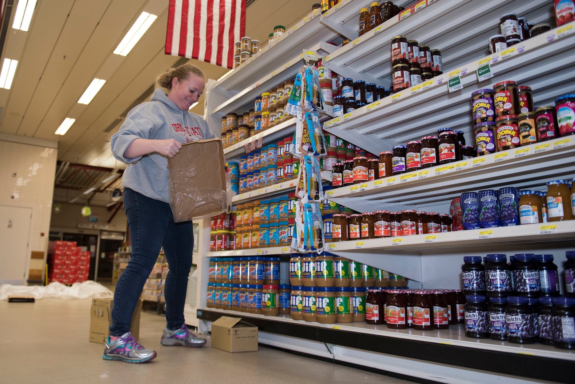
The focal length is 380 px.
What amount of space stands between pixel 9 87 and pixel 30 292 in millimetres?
4725

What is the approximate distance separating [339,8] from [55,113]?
33.2 ft

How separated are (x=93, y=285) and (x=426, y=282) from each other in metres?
8.71

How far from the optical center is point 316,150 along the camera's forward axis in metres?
2.59

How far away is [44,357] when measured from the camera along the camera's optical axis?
7.52 ft

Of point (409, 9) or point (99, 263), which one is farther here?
point (99, 263)

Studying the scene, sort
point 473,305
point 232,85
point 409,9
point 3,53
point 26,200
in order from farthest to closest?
point 26,200, point 3,53, point 232,85, point 409,9, point 473,305

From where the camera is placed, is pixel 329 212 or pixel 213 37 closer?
pixel 329 212

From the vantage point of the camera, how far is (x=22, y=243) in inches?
444

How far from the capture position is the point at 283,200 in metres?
3.04

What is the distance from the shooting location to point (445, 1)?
2090 millimetres

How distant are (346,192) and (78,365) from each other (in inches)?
72.9

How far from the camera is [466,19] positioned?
2.21 m

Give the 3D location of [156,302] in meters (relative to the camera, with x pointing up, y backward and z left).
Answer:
(-1.56, -5.38, 1.86)

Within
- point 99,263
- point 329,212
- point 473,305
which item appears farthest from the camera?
point 99,263

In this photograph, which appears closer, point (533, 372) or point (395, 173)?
point (533, 372)

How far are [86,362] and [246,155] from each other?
216 centimetres

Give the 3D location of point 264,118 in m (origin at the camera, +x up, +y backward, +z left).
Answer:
(0.65, -3.33, 0.20)

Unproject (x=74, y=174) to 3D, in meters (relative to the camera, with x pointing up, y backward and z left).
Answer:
(0.79, -17.36, 9.72)

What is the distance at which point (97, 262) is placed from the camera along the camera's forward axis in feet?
64.0

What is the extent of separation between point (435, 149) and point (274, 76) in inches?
64.9

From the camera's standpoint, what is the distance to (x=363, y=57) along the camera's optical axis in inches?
107

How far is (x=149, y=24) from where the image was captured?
6.55m
